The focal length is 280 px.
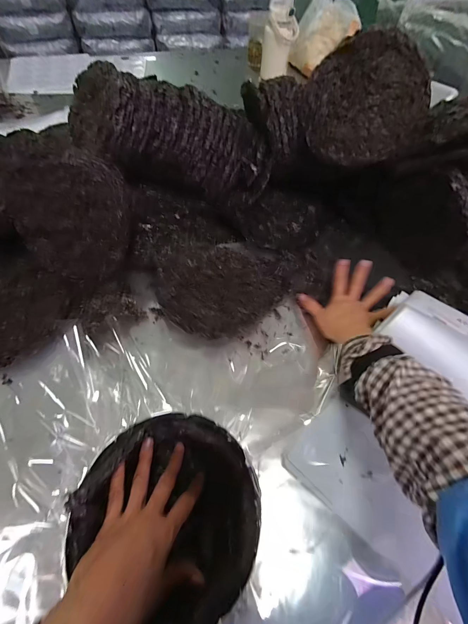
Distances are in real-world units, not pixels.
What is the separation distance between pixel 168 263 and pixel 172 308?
0.095m

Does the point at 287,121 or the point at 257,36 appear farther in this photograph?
the point at 257,36

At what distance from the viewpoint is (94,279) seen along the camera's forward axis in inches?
19.56

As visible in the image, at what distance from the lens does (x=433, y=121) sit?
0.462m

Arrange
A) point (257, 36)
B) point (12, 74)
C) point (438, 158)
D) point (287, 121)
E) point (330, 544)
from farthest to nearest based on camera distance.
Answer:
point (257, 36), point (12, 74), point (287, 121), point (438, 158), point (330, 544)

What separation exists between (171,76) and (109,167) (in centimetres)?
93.6

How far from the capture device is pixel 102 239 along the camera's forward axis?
46.9 cm

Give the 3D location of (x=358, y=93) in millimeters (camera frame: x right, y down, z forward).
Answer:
(207, -363, 470)

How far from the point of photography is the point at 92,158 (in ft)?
1.445

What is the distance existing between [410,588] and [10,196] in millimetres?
754

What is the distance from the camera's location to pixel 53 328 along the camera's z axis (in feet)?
1.476

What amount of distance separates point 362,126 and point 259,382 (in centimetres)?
45.8

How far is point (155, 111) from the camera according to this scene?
1.632ft

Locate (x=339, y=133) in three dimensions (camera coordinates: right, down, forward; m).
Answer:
(0.182, -0.309, 0.489)

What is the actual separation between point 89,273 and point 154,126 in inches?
11.16

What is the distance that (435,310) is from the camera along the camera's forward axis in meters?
0.514

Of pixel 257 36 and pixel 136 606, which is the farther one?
pixel 257 36

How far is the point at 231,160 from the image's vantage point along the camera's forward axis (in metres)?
0.543

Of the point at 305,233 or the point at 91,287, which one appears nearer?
the point at 91,287

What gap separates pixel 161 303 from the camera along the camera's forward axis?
1.539 feet

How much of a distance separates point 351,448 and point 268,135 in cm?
56.2

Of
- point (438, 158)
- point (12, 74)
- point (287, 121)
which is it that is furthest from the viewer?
point (12, 74)

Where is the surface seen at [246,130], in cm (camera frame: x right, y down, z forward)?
(2.6, -36.1, 56.3)
